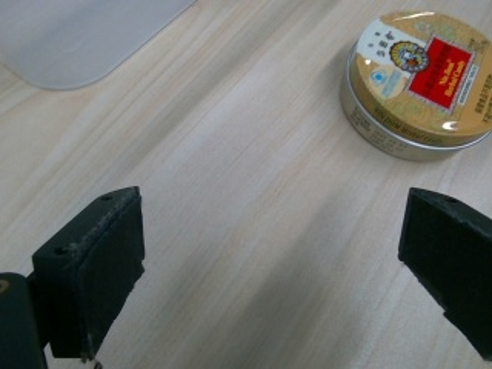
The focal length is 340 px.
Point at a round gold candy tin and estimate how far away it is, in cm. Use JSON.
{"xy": [426, 89], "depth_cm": 14.0}
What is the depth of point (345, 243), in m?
0.138
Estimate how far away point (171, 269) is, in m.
0.130
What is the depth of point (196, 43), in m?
0.173
